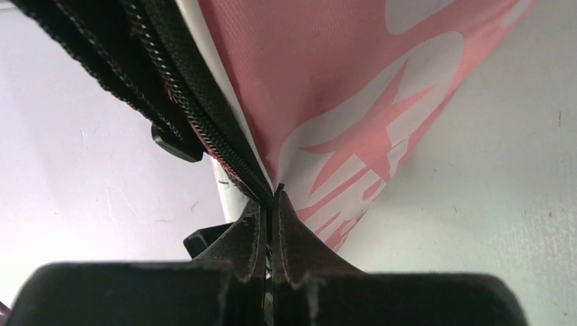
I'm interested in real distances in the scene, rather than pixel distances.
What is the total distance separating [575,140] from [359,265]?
326mm

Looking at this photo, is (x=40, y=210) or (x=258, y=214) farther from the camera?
(x=40, y=210)

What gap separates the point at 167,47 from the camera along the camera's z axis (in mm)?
65

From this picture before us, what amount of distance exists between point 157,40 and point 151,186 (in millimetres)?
938

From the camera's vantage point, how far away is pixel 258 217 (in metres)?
0.10

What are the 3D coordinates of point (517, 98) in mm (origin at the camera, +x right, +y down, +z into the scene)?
(152, -43, 231)

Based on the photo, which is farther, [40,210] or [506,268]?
[40,210]

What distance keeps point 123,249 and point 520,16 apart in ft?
3.19

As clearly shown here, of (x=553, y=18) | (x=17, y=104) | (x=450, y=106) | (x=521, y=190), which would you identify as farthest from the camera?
(x=17, y=104)

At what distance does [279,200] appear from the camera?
0.12 meters

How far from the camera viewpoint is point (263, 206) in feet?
0.38

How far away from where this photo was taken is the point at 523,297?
0.905ft

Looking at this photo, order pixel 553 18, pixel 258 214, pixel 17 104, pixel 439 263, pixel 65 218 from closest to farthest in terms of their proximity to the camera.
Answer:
pixel 258 214 → pixel 553 18 → pixel 439 263 → pixel 17 104 → pixel 65 218

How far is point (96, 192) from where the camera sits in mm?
864

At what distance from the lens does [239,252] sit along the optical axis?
7.9cm

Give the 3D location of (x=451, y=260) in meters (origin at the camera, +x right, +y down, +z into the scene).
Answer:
(0.154, 0.092, 0.331)

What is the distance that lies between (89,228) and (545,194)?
0.95 metres

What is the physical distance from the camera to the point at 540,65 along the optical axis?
0.698ft

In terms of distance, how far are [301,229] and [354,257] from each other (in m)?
0.42

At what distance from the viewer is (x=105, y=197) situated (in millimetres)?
876

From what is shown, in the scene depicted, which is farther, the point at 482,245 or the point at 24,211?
the point at 24,211

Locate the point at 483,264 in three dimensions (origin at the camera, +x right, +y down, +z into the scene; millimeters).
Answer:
(167, 87, 299)

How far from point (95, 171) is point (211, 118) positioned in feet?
3.00
